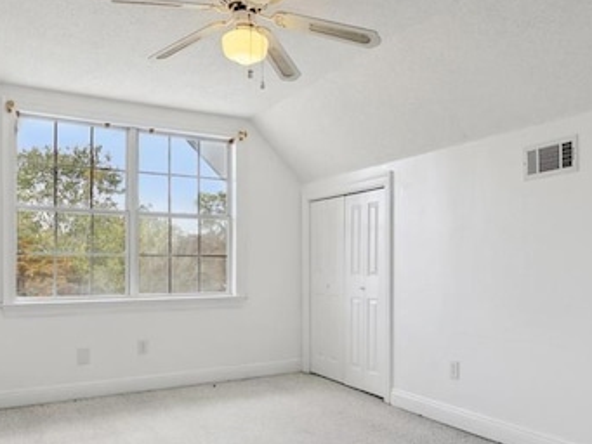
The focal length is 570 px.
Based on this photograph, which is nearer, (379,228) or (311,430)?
(311,430)

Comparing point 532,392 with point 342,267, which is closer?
point 532,392

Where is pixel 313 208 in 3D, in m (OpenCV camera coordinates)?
(0.18, -0.12, 5.66)

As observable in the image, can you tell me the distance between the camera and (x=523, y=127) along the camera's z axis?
3451 millimetres

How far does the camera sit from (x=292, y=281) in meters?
5.70

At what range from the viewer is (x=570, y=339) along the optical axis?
3.10 meters

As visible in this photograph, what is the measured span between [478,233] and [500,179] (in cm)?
39

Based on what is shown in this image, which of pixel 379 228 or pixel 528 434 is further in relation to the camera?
pixel 379 228

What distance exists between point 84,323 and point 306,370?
2103mm

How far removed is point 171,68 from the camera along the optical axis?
4.11 meters

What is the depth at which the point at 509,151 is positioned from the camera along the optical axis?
3.55 m

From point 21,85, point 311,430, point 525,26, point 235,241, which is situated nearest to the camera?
point 525,26

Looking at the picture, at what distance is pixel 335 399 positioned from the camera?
4547mm

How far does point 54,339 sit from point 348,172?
9.04 ft

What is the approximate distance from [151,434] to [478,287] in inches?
92.1

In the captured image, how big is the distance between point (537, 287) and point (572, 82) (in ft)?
3.86

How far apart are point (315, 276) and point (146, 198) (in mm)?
1710

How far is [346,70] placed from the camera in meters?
3.97

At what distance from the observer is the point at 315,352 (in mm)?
5521

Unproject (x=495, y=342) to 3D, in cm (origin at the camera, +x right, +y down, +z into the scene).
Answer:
(129, 78, 357)

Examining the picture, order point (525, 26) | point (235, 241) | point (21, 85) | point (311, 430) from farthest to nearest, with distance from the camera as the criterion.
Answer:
point (235, 241) → point (21, 85) → point (311, 430) → point (525, 26)

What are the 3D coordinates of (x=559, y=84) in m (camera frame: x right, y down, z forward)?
(1.43, -0.74, 3.04)

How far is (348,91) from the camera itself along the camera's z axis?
4.19m
